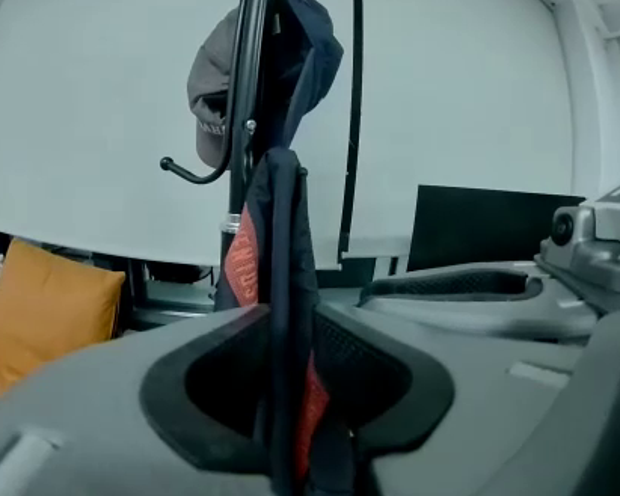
Q1. what is distance of point column 317, row 121 to the camera
A1. 23.9 in

Q2. Give an estimate of the distance between the rack at column 264, row 11 and point column 92, row 94.
A2. 27.5 in

Q3. How much extra distance from the camera does point column 94, row 151 have compared with point column 317, row 89?
A3. 10.0 in

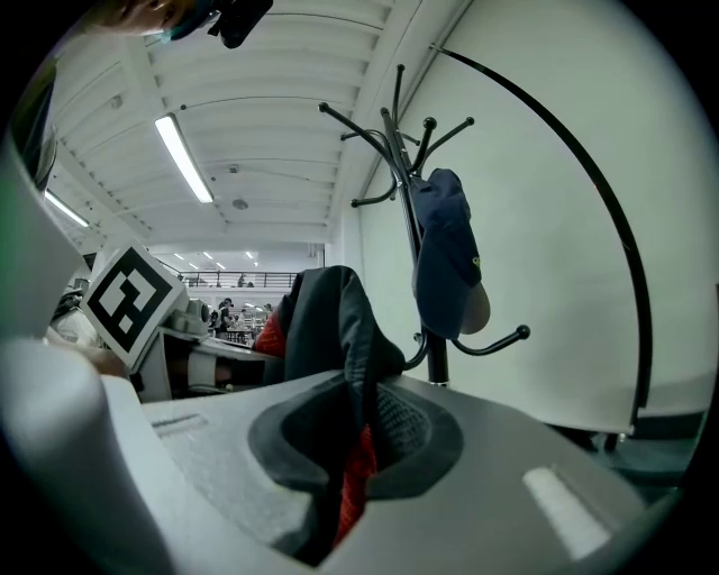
Q4. what is distance of the rack at column 438, row 362 to the camera
A4. 8.9 in

Q5. Give an estimate of the distance between the rack at column 438, row 362 and point column 287, row 230.
A5. 127.9 in

Q6. How much extra distance from the camera does point column 319, row 169 have compared with point column 380, row 176?
A6. 16.4 in

